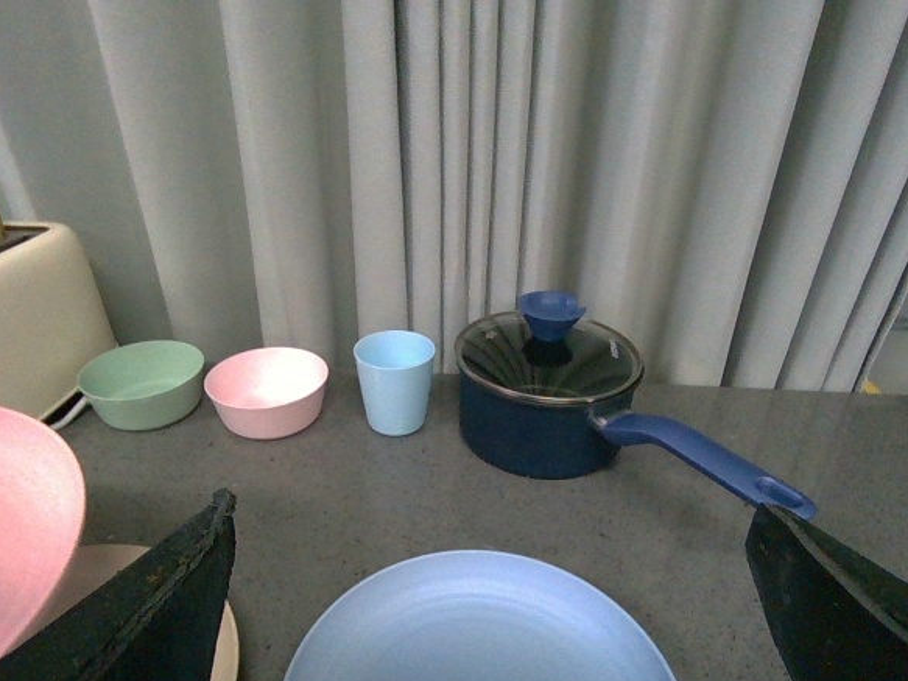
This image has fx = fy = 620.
From the hand's current position, the pink plate near x=10, y=483 is to the left.
To be level with the long handle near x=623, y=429, the gripper must still advance 32cm.
The off-center distance of the long handle from the gripper centerline is 13cm right.
The along-axis distance from the fingertips to the pink plate near x=10, y=483 works out to 20cm.
